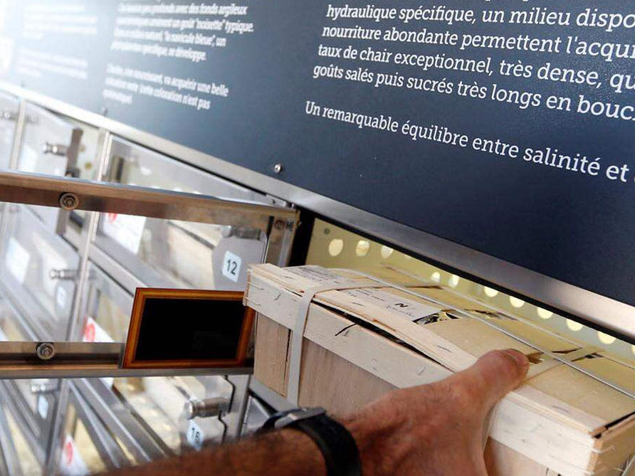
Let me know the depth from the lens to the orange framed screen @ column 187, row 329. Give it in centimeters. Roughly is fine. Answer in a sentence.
From where the picture was taken, the orange framed screen @ column 187, row 329 is about 67 cm away.

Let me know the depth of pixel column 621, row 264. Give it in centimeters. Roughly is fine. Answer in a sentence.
From where the picture was taken, pixel column 621, row 264 is about 56 cm away.

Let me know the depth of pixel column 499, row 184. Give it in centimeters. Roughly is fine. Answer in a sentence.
From where the picture was taken, pixel column 499, row 184 is about 63 cm away.

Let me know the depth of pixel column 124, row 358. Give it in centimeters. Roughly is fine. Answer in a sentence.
From where the picture was taken, pixel column 124, row 358 is about 65 cm away.

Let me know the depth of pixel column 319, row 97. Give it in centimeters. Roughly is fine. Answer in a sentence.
From where the picture was taken, pixel column 319, row 97 is about 80 cm away.

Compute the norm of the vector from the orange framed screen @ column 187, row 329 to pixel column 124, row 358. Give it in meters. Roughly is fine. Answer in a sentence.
The 3D distance between the orange framed screen @ column 187, row 329 and pixel column 124, row 358 comes to 0.05 m.

